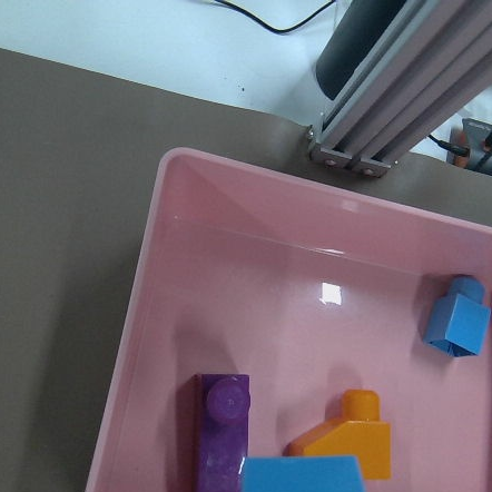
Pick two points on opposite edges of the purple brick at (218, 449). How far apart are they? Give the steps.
Actual size ≈ 3.2 cm
Edges: (196, 449), (246, 451)
Size in the image = √((246 - 196)² + (451 - 449)²) = 50 px
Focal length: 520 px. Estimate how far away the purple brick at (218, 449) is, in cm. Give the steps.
Depth = focal length · actual size / size in the image = 520 · 3.2 / 50 = 33.3 cm
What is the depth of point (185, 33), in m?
0.54
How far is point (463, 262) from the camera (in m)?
0.39
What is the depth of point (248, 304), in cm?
38.4
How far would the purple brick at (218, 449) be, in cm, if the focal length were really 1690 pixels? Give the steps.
Depth = focal length · actual size / size in the image = 1690 · 3.2 / 50 = 108.2 cm
